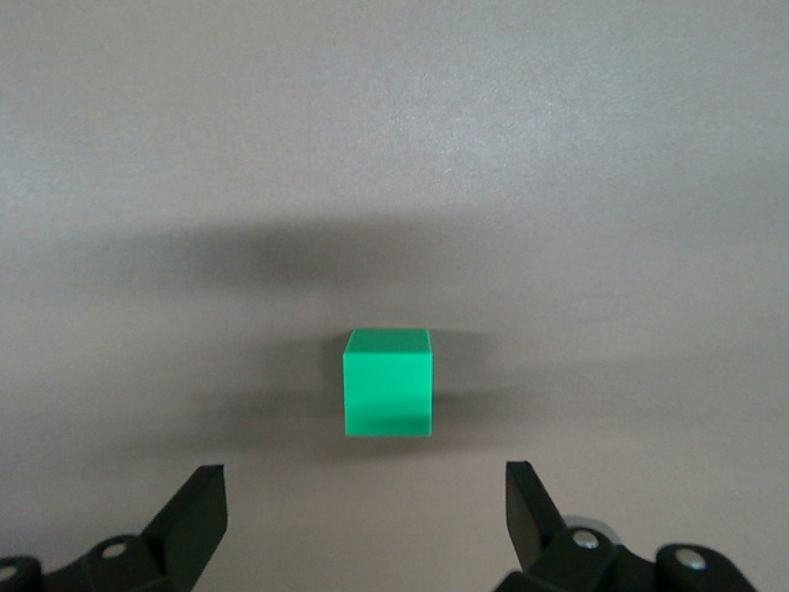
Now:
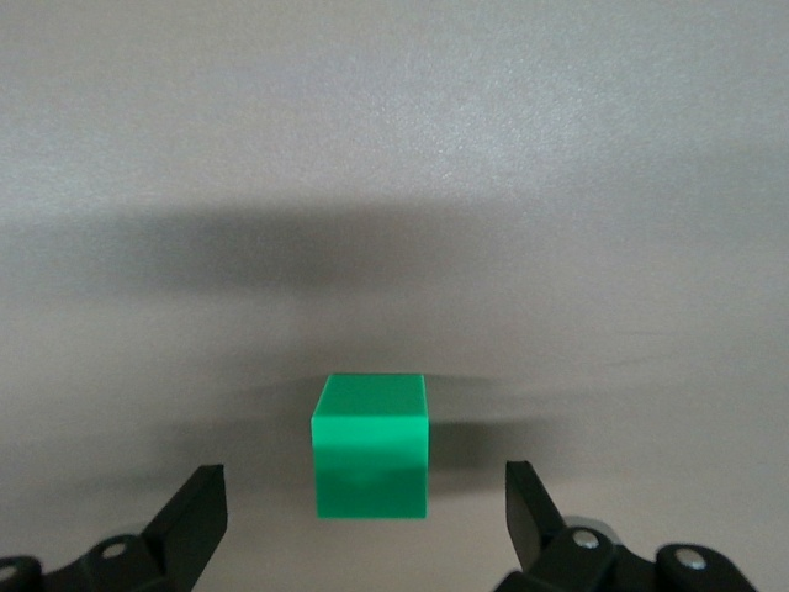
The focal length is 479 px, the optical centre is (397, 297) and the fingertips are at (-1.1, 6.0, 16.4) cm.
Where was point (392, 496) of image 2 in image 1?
[404, 416]
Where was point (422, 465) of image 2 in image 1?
[427, 394]
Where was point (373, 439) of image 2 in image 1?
[389, 373]
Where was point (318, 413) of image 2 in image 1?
[348, 351]
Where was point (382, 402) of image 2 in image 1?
[397, 346]
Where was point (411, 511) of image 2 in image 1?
[419, 429]
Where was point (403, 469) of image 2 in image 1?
[413, 396]
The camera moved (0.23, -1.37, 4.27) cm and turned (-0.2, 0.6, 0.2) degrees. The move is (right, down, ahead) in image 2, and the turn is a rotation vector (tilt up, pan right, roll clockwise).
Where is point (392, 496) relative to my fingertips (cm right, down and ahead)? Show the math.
Match in image 1: (404, 416)
Lens distortion: small
Corrected for the turn = (404, 416) rotated by (0.2, -0.6, -0.2) degrees = (399, 414)
Parallax in y = 414 - 496 = -82 px
Pixels from centre = 414 - 297 = 117 px
Depth = (focal length · move down - pixels from centre · move ahead) / parallax = (479 · (-1.37) - 117 · 4.27) / (-82) = (-656.23 - 499.59) / (-82) = -1155.82 / (-82) = 14.1 cm
Right of the camera = (x - centre x) · depth / focal length = (392 - 397) · 14.1 / 479 = -0.1 cm
Down from the camera = (y - centre y) · depth / focal length = (496 - 297) · 14.1 / 479 = 5.9 cm
Offset = (right, down, depth) - fingertips = (-0.1, 5.9, 14.1) - (-1.1, 6.0, 16.4) = (1.0, -0.1, -2.3) cm
Between the fingers? yes
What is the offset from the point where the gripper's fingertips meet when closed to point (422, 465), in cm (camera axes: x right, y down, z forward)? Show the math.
Match in image 1: (427, 394)
Lens distortion: small
Corrected for the turn = (427, 394) rotated by (0.2, -0.6, -0.2) degrees = (422, 392)
Parallax in y = 392 - 465 = -73 px
Pixels from centre = 392 - 297 = 95 px
Depth = (focal length · move down - pixels from centre · move ahead) / parallax = (479 · (-1.37) - 95 · 4.27) / (-73) = (-656.23 - 405.65) / (-73) = -1061.88 / (-73) = 14.5 cm
Right of the camera = (x - centre x) · depth / focal length = (422 - 397) · 14.5 / 479 = 0.8 cm
Down from the camera = (y - centre y) · depth / focal length = (465 - 297) · 14.5 / 479 = 5.1 cm
Offset = (right, down, depth) - fingertips = (0.8, 5.1, 14.5) - (-1.1, 6.0, 16.4) = (1.9, -0.9, -1.9) cm
Between the fingers? maybe
